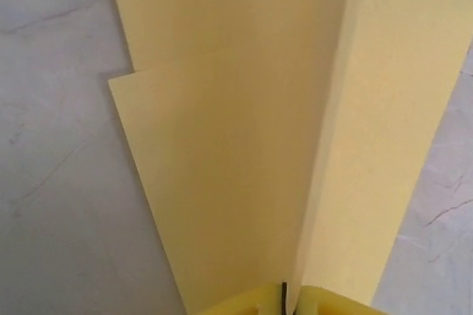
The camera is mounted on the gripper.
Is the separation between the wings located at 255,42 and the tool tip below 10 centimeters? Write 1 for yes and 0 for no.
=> 1
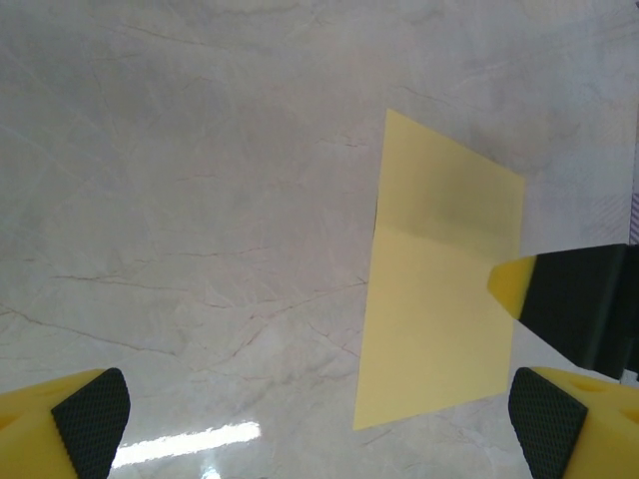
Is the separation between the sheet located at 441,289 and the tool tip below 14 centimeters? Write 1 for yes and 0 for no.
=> 0
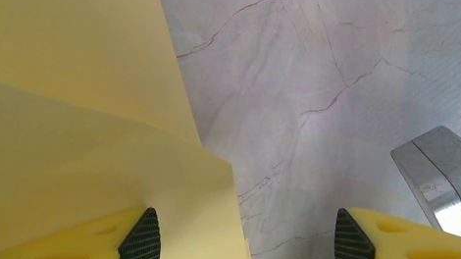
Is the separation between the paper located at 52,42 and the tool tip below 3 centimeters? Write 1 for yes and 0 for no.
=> 0
